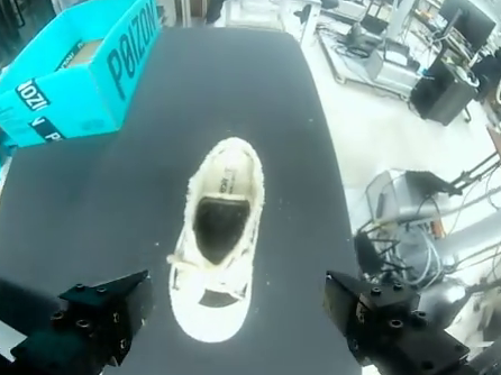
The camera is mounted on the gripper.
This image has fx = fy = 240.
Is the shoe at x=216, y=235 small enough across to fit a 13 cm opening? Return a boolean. True
